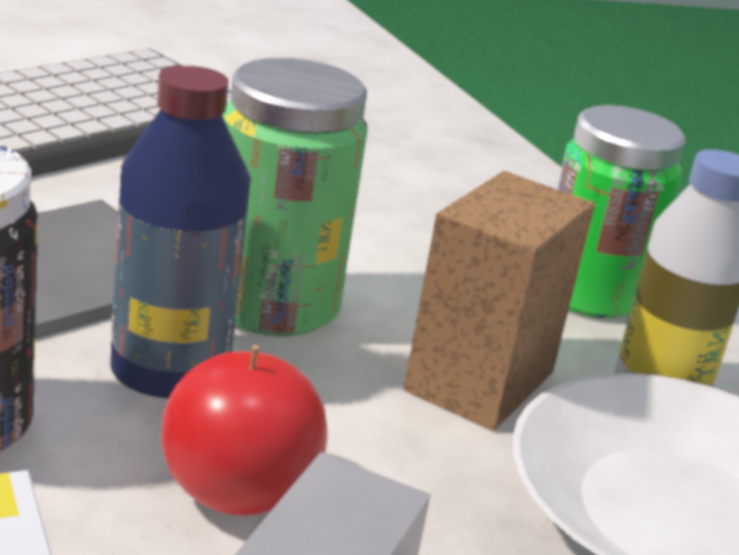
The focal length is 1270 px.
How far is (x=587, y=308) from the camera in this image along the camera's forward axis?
704 millimetres

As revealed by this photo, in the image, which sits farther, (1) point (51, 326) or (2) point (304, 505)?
(1) point (51, 326)

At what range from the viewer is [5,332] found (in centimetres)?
50.1

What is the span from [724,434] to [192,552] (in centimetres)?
26.3

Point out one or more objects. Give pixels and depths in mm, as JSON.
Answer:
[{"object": "box", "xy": [497, 297], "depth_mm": 571}, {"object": "bottle", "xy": [178, 235], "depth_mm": 546}, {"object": "jar", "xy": [297, 189], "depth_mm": 601}, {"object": "plate", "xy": [696, 489], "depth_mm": 575}]

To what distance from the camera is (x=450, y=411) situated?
1.994ft

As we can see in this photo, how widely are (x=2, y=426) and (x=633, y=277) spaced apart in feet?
1.148

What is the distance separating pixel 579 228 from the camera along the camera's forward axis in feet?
1.969

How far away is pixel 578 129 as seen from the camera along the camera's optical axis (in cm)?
68.3

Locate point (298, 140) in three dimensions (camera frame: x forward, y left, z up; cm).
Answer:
(59.2, 3.3, 6.4)

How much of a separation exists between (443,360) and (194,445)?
15.2cm

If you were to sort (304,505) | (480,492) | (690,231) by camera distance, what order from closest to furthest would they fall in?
(304,505) → (480,492) → (690,231)

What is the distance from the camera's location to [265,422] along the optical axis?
1.603 feet

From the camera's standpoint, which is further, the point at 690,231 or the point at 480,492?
the point at 690,231

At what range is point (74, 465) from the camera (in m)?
0.535

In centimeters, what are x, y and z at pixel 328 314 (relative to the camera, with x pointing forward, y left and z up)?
(65.0, 2.1, -1.9)

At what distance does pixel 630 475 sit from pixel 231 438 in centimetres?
19.7

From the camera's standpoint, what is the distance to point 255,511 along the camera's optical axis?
0.504 meters
